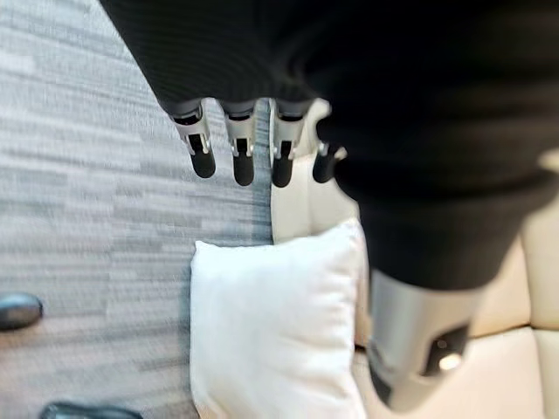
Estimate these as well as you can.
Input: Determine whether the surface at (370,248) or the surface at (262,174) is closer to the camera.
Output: the surface at (370,248)
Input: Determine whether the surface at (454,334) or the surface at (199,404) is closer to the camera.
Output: the surface at (454,334)
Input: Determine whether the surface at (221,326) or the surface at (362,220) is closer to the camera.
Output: the surface at (362,220)
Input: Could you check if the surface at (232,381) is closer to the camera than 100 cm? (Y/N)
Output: Y
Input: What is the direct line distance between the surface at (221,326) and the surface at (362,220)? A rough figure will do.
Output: approx. 53 cm
